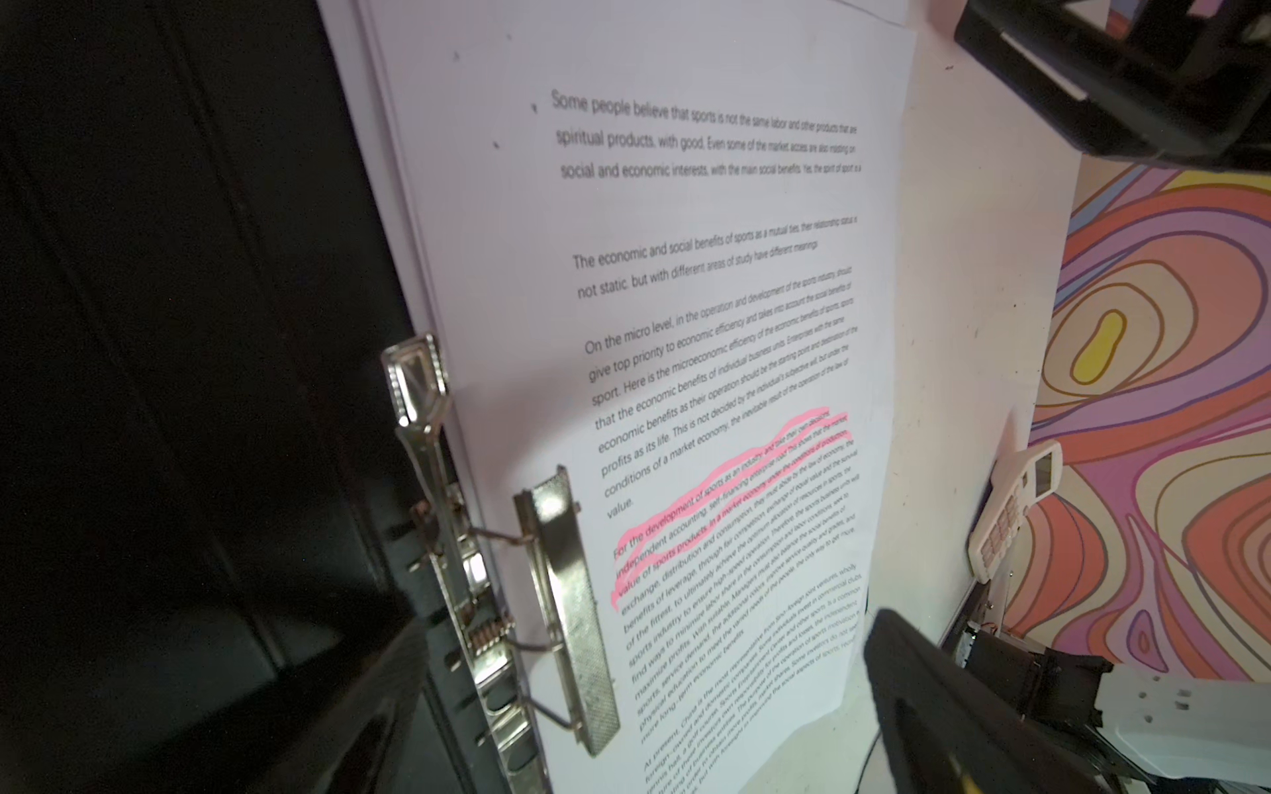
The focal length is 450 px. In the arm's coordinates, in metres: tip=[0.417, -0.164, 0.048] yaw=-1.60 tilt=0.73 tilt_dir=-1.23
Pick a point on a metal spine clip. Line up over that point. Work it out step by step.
Metal spine clip: pixel (557, 604)
Going straight down, the gripper lands at: (604, 620)
Offset right in the picture ≈ -0.011 m
Offset up in the picture ≈ 0.010 m
Picture right, in the arm's axes = (cos(yaw), sin(yaw)) = (cos(-1.60), sin(-1.60)) = (-0.029, -1.000)
Picture up, in the arm's axes = (-sin(yaw), cos(yaw)) = (1.000, -0.029)
Move = offset right × picture right + offset up × picture up = -0.011 × (-0.029, -1.000) + 0.010 × (1.000, -0.029) = (0.010, 0.011) m
New position = tip + move = (0.417, -0.164) + (0.010, 0.011) = (0.427, -0.153) m
Distance to move = √(0.010² + 0.011²) = 0.015 m
Lined up already (within 0.02 m)? 0.015 < 0.02, so yes
